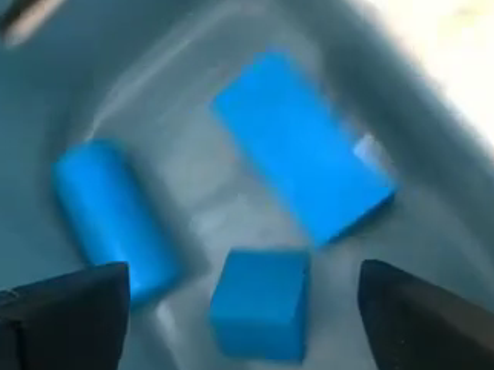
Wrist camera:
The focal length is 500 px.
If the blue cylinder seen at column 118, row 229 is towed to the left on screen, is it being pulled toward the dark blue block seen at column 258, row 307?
no
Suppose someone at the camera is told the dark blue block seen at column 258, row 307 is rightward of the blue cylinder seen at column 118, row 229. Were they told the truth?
yes
